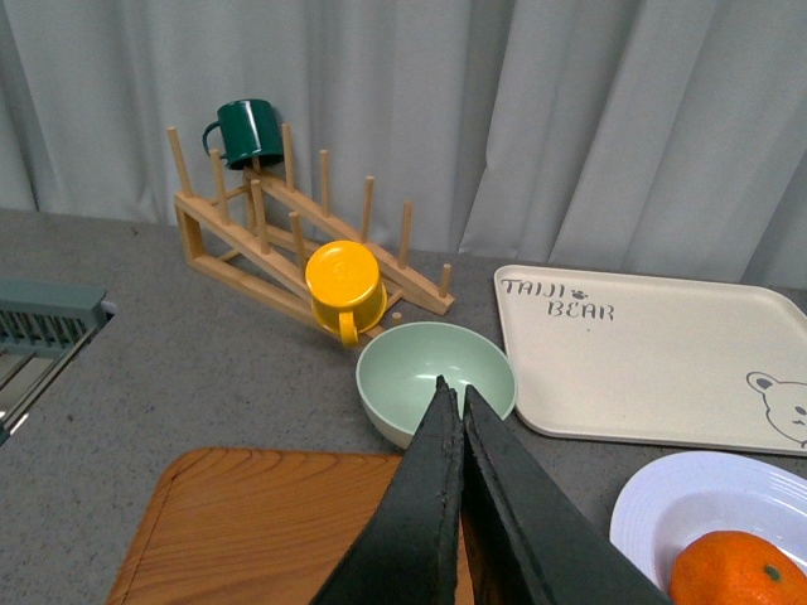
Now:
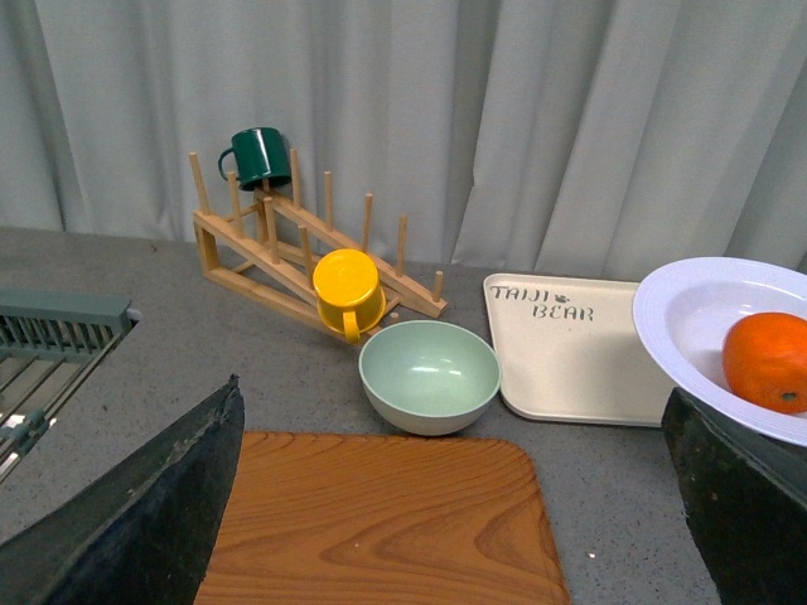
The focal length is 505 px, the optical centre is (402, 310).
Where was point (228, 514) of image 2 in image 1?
[203, 553]
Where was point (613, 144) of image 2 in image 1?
[643, 124]
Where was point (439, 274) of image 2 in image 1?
[446, 267]
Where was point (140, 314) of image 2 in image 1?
[116, 307]
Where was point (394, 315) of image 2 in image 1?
[396, 315]
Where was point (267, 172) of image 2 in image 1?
[258, 149]
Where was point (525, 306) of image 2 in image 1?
[539, 303]
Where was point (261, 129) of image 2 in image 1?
[250, 101]
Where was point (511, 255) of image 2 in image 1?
[524, 244]
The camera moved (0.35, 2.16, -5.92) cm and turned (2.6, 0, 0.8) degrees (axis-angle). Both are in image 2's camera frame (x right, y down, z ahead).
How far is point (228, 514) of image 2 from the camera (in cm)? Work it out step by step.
Match in image 1: (203, 553)
Lens distortion: small
Corrected for the turn = (203, 553) rotated by (-2.6, 0, -0.8) degrees = (202, 585)
Parallax in y = 585 - 514 = 71 px
Pixels from centre = 585 - 310 = 275 px
Depth = (focal length · move down - pixels from centre · move ahead) / parallax = (505 · 2.16 - 275 · (-5.92)) / 71 = (1090.8 - (-1628)) / 71 = 2718.8 / 71 = 38.3 cm
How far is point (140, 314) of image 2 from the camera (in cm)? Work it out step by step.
Match in image 1: (116, 307)
Lens distortion: small
Corrected for the turn = (116, 307) rotated by (-2.6, 0, -0.8) degrees = (116, 334)
Parallax in x = 116 - 140 = -24 px
Pixels from centre = 116 - 402 = -286 px
Depth = (focal length · move right - pixels from centre · move ahead) / parallax = (505 · 0.35 - (-286) · (-5.92)) / (-24) = (176.75 - 1693.12) / (-24) = -1516.37 / (-24) = 63.2 cm
